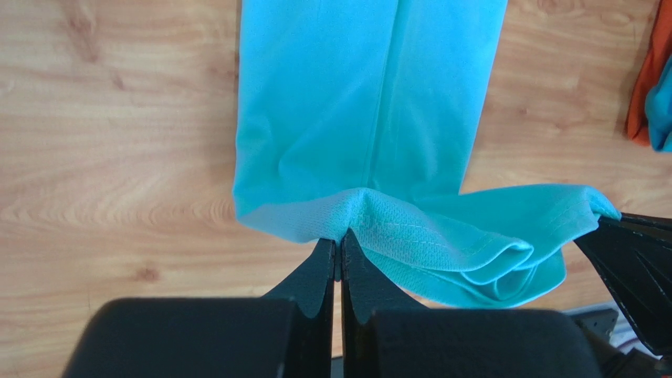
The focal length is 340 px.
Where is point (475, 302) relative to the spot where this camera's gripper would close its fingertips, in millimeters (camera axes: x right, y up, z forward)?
(62, -31, 4)

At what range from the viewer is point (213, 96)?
0.24 metres

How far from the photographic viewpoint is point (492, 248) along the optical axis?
0.14 meters

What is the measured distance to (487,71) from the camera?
12.18 inches

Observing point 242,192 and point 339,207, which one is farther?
point 242,192

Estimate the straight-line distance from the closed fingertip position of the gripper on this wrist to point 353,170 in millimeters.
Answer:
146

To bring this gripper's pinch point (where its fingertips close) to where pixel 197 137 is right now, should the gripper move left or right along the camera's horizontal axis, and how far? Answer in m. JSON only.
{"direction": "left", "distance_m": 0.103}

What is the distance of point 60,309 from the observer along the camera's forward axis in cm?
24.8

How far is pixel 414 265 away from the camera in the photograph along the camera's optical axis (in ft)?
0.47

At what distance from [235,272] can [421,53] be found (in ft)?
0.79

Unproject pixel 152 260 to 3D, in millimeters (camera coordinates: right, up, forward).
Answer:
(-145, -52, 260)

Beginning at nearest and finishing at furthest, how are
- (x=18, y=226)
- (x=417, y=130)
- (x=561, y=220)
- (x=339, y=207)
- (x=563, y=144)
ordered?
(x=339, y=207) < (x=561, y=220) < (x=18, y=226) < (x=417, y=130) < (x=563, y=144)

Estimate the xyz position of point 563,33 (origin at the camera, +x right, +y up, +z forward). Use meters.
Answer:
(0.218, 0.156, 0.330)

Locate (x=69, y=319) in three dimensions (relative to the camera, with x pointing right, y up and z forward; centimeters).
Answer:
(-20.3, -9.5, 25.2)

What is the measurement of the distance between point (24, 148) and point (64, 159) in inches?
0.82

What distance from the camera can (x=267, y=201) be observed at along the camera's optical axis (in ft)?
0.87

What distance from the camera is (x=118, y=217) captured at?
243 millimetres

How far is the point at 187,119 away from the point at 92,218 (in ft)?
0.32

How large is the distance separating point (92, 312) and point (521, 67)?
426 mm

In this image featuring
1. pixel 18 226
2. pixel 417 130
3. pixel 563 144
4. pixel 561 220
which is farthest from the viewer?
pixel 563 144

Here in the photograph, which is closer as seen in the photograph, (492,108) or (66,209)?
(66,209)

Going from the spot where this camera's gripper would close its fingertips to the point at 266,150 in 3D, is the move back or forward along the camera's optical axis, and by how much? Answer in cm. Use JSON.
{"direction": "forward", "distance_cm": 10.9}

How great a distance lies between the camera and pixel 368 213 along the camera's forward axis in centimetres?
14.5

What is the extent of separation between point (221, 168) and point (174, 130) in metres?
0.04

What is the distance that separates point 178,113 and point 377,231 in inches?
6.86

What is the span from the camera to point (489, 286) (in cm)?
15.3

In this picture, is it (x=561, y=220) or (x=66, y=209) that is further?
(x=66, y=209)
